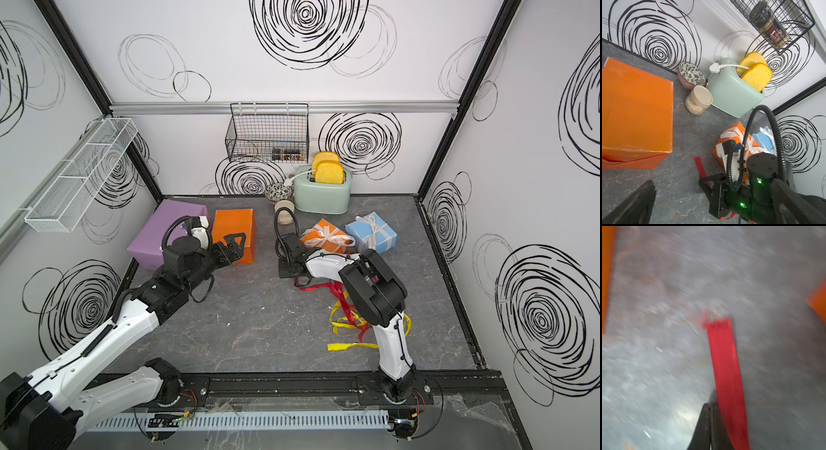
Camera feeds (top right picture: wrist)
Does the dark red ribbon at pixel 700,166 appear on the left or right relative to the tool tip?
=> Left.
What is the projected distance from the fingertips to the dark red ribbon at pixel 700,166 along the approach direction in mm?
=> Roughly 204 millimetres.
